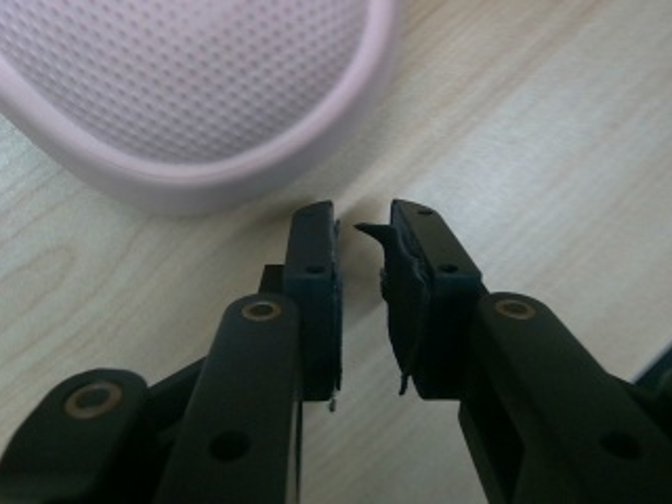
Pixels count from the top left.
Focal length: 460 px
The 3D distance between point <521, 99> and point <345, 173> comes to 49 mm.
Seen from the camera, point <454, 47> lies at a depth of 113 mm.
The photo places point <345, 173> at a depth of 113 mm.
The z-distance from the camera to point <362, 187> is 114 mm.
